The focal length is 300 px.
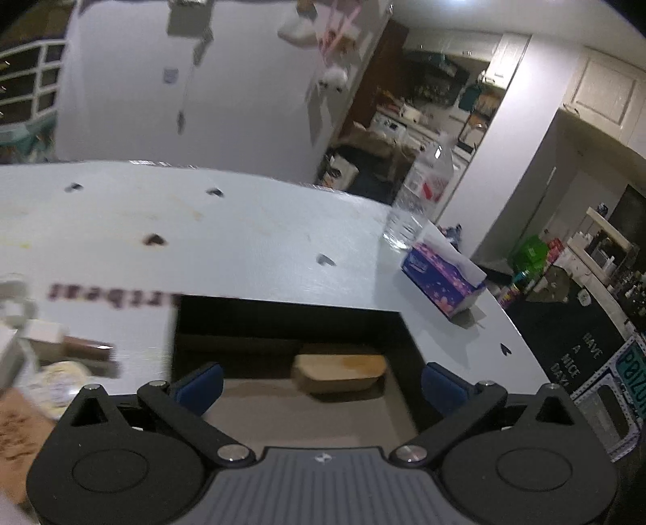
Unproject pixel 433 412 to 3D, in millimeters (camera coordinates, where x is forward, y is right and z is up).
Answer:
(205, 84, -88)

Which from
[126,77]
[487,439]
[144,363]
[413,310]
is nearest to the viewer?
[487,439]

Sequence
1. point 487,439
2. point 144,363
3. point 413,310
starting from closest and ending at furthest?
point 487,439, point 144,363, point 413,310

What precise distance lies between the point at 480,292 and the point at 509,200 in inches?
52.84

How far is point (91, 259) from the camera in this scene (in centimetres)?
26.5

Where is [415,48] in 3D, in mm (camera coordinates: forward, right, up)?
(2135, 921, 2438)

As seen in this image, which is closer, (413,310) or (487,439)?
(487,439)

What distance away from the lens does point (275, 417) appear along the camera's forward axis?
22.6 cm

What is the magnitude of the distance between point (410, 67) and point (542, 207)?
2.196 metres

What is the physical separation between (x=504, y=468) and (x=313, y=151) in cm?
120.3

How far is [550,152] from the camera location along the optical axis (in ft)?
3.894

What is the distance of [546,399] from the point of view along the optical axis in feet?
0.236

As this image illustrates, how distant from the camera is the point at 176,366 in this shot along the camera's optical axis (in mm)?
222

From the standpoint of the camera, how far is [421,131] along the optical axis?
2095mm

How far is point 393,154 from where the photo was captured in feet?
3.513

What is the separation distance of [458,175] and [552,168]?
660 millimetres

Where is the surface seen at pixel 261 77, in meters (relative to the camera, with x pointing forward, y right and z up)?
(0.831, -0.210, 0.751)

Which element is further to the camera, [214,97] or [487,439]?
[214,97]

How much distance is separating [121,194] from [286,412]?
1.315ft

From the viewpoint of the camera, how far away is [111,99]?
0.701 m

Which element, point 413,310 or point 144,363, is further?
point 413,310

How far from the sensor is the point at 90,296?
0.234 metres

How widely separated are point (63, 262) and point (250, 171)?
94.0 centimetres
